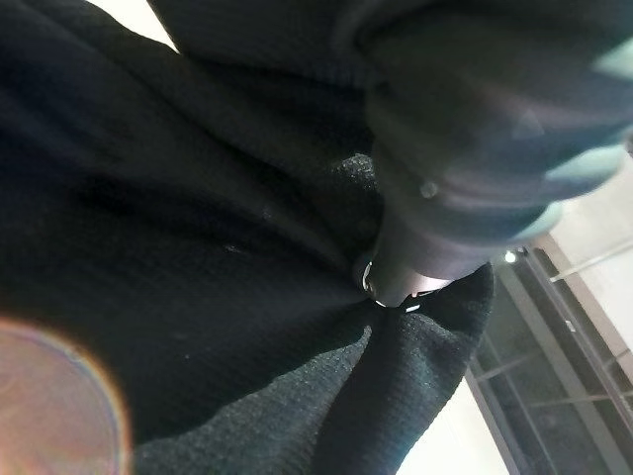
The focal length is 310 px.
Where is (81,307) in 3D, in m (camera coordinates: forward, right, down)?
(0.080, -0.063, 0.013)

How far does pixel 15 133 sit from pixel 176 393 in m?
0.082

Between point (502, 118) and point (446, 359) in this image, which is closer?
point (502, 118)

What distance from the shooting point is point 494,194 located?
0.058 m

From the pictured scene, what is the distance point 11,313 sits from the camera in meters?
0.075

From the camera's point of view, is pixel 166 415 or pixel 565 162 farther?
pixel 166 415

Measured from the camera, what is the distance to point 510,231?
0.066 metres

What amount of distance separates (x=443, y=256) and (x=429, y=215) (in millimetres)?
13

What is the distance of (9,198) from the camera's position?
0.080 metres

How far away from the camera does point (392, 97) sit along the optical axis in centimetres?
6.3

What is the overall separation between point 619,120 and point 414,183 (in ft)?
0.109

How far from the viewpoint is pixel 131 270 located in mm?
85

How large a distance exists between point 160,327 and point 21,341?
0.031m

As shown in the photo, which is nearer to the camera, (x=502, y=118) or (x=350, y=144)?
(x=502, y=118)

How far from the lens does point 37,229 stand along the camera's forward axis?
82 mm

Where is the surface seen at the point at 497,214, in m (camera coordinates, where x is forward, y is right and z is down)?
(0.064, 0.036, -0.009)

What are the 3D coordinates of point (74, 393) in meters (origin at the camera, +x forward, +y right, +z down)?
(0.076, -0.061, 0.034)

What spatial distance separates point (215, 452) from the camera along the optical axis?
7.4 centimetres

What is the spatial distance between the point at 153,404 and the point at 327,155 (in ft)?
0.251

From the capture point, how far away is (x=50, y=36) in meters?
0.082

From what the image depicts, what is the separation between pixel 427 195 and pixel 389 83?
0.024 metres
